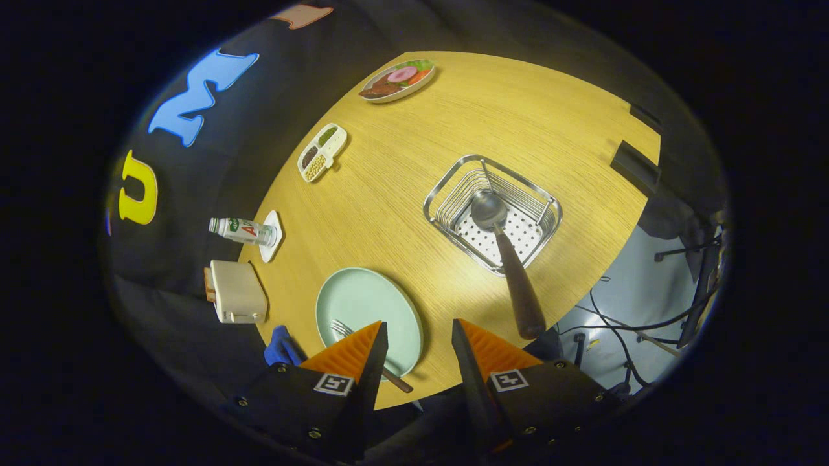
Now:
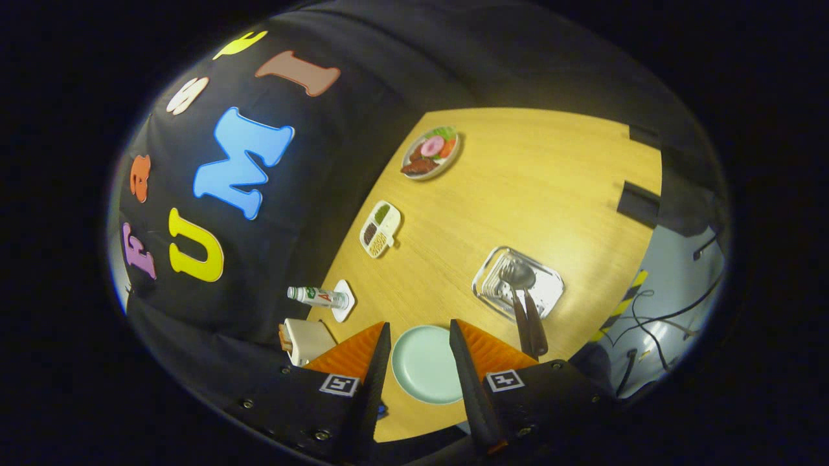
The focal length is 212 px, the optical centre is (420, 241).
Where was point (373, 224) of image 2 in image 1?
[315, 146]
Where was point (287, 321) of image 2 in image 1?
[213, 263]
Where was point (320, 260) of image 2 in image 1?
[253, 190]
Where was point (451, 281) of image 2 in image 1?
[394, 210]
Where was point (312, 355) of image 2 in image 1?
[236, 305]
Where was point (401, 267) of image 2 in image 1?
[337, 192]
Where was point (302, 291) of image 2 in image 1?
[224, 223]
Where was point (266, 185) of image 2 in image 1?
[211, 109]
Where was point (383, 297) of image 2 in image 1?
[312, 229]
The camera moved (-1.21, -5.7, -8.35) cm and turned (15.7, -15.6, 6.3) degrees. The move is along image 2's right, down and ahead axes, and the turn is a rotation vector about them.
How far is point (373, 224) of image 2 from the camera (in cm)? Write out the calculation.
In image 1: (315, 146)
Lens distortion: too large to triangulate
Estimated depth ≈ 71.6 cm
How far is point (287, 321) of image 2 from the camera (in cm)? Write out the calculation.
In image 1: (213, 263)
Lens distortion: too large to triangulate
Estimated depth ≈ 57.2 cm
